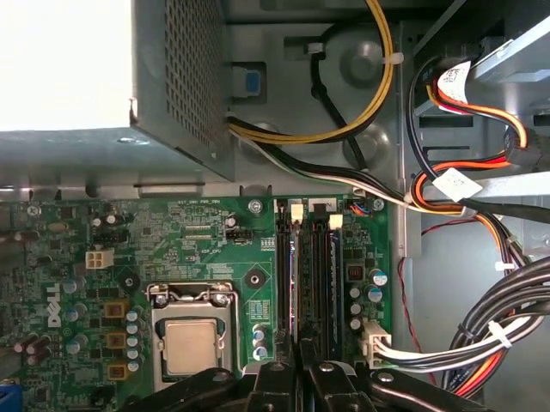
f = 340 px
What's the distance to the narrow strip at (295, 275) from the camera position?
19.1 centimetres
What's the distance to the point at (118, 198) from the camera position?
20.2 centimetres
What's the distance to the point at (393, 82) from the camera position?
20.8 centimetres
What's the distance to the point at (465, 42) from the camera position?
14.9 centimetres
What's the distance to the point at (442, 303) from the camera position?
21.6 centimetres
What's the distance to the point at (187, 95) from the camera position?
10.0 centimetres
